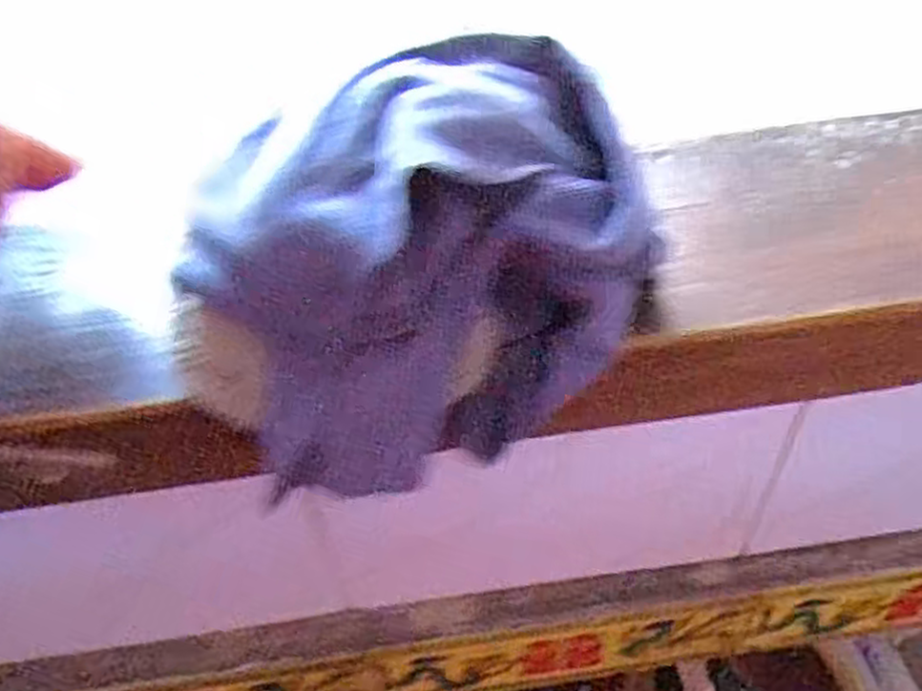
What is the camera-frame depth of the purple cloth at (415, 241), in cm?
22.2
